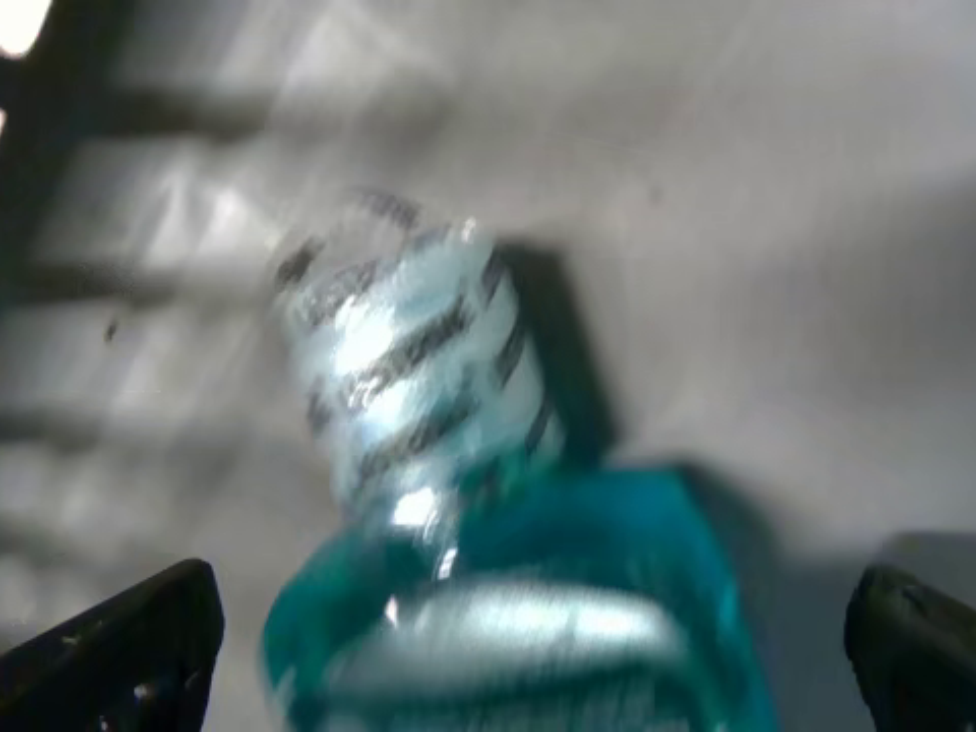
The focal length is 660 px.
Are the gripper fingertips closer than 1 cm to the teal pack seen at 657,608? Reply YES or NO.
NO

